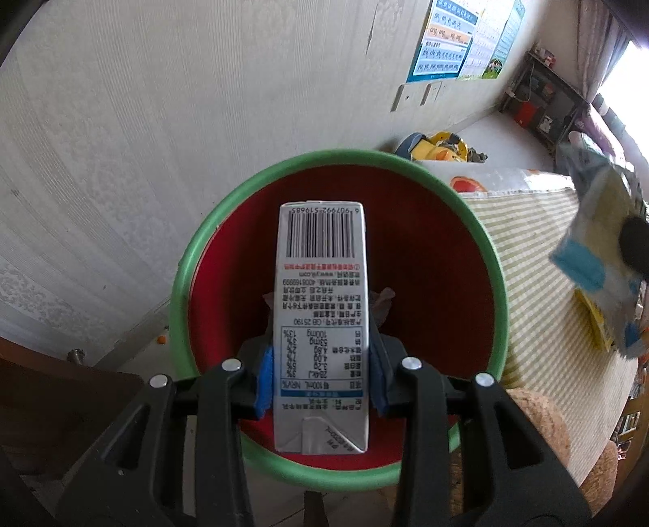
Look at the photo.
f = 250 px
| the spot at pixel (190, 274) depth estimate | 14.7 centimeters |
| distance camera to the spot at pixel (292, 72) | 30.4 centimeters |
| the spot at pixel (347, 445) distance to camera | 7.5 centimeters |
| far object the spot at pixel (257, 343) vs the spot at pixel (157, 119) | the spot at pixel (157, 119) |
